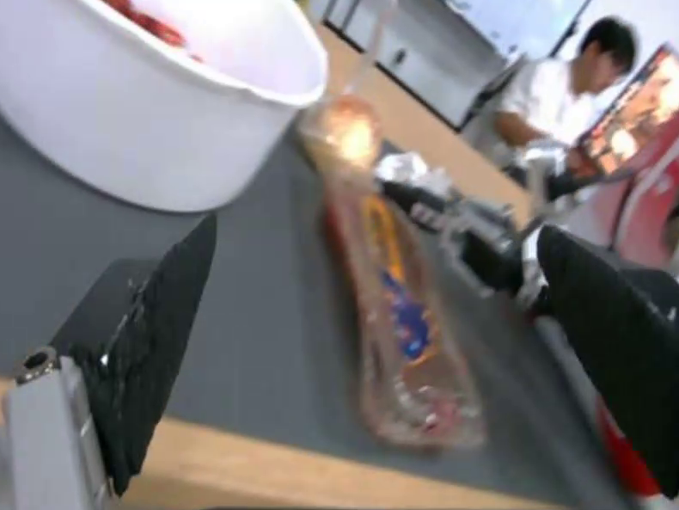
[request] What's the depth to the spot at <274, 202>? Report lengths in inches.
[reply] 14.3 in
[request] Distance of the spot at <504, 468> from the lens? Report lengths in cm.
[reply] 34.5 cm
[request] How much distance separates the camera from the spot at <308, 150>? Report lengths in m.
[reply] 0.430 m
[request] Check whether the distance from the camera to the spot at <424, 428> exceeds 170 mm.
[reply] yes
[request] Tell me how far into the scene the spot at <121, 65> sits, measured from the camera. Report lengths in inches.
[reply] 8.1 in
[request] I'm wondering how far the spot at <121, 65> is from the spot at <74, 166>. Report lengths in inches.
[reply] 2.7 in
